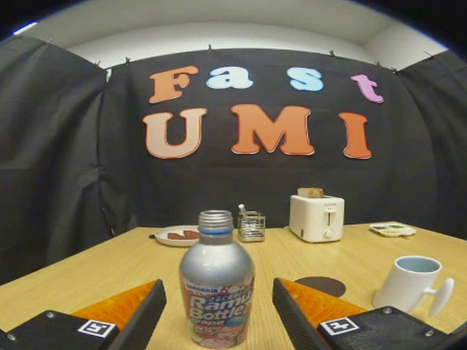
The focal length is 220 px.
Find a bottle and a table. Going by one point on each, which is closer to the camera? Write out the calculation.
Bottle: pixel (216, 278), depth ≈ 17.8 cm
Table: pixel (152, 258), depth ≈ 58.2 cm
Compare the depths: 17.8 < 58.2
Closer: bottle
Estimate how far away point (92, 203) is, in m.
1.10
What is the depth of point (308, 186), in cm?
96.4
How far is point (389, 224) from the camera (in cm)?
67.2
